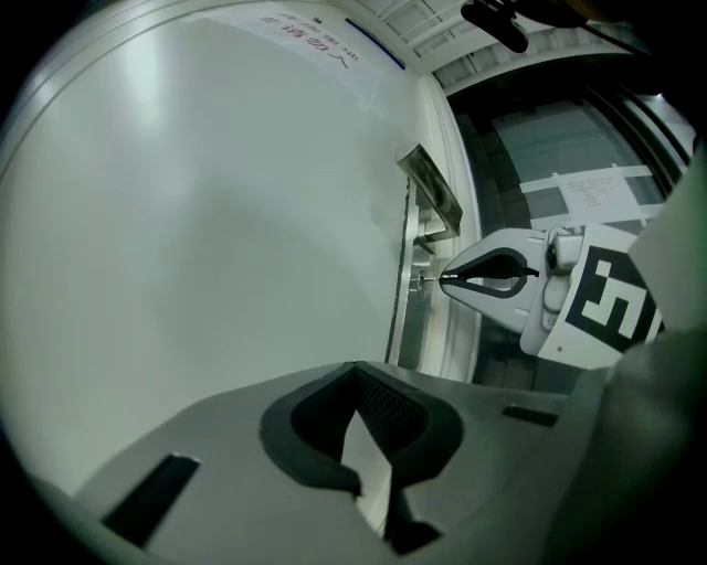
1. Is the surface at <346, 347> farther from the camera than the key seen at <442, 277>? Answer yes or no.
no
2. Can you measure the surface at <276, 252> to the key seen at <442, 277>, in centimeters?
16.9 centimeters
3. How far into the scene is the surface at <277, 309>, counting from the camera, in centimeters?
10.9 centimeters
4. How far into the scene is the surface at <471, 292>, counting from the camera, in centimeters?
14.7 centimeters
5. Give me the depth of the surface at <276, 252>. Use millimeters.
111 millimeters
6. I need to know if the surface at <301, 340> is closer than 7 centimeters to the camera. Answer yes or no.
no
